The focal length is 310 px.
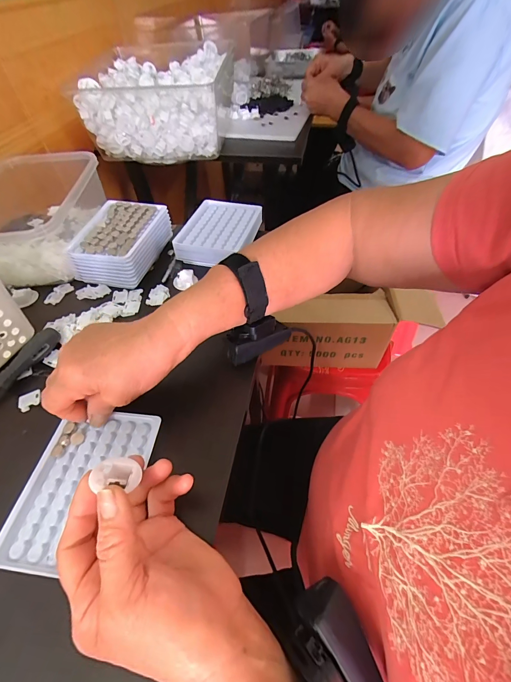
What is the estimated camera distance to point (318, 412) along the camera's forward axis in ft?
3.33

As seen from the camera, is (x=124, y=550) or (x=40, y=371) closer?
(x=124, y=550)

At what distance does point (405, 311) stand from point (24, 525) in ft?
1.96

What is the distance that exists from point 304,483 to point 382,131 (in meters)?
0.74

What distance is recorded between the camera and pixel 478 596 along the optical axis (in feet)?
0.51

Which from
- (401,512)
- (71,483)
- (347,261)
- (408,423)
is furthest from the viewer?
(347,261)

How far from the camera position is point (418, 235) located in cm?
25.9

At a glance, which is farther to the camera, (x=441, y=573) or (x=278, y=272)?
(x=278, y=272)

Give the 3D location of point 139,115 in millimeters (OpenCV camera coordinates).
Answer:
(-222, -431, 592)

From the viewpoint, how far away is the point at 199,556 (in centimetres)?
21.4

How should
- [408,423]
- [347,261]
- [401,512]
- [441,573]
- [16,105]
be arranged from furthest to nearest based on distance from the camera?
[16,105]
[347,261]
[408,423]
[401,512]
[441,573]

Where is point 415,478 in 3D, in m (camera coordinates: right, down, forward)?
(0.106, 0.091, 0.205)

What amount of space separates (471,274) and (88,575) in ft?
1.10

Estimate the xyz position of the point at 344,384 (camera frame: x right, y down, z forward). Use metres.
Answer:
(0.206, 0.100, 0.714)

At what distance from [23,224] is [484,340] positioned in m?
0.67

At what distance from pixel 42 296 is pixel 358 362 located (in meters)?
0.60

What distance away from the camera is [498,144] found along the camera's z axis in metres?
1.04

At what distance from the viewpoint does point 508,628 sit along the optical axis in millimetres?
142

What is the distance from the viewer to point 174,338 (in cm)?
26.0

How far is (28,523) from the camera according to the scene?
25.1 centimetres

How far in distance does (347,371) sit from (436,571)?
21.50 inches

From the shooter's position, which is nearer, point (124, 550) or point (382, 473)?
point (124, 550)

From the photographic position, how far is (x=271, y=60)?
102.8cm
